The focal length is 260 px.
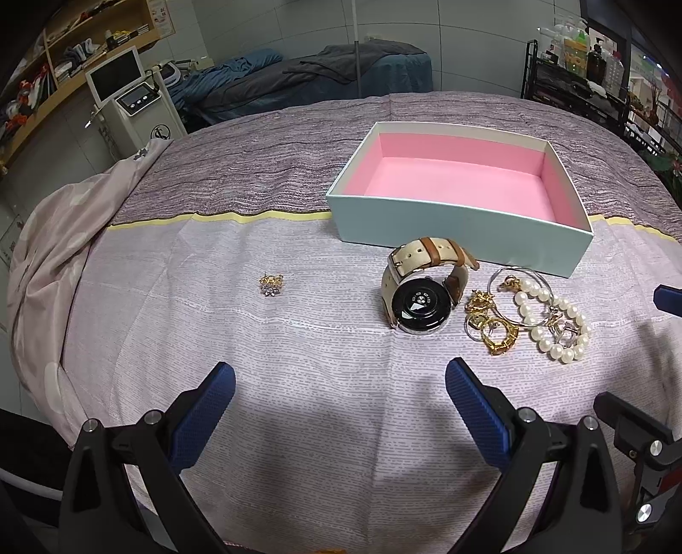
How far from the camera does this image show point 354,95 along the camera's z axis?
2.578ft

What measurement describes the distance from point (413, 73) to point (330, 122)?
2.565 feet

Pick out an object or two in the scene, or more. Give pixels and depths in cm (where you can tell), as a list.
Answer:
- small gold earring [271,284]: 20.7 cm
- crumpled pink quilt [56,238]
- watch [420,305]: 16.4 cm
- pearl bracelet [550,320]
- screen [127,98]
- pale green box [448,230]: 17.2 cm

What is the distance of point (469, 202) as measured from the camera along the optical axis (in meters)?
0.22

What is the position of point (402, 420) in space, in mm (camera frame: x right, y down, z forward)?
(35, 75, 131)

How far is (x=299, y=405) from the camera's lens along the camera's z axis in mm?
147

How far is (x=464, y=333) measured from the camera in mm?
153

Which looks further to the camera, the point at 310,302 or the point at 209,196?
the point at 209,196

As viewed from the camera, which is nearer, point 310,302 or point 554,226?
point 554,226

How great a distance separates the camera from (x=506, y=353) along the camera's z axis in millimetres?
138

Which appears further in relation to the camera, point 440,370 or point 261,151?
point 261,151

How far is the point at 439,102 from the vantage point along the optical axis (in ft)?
1.23

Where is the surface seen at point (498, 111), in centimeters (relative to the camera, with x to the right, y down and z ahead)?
(28.6, -31.6, 32.6)

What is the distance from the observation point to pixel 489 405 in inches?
2.89

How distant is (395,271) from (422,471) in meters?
0.11

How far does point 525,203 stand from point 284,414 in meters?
0.28

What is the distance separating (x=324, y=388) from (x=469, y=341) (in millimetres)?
96

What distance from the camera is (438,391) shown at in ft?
0.45
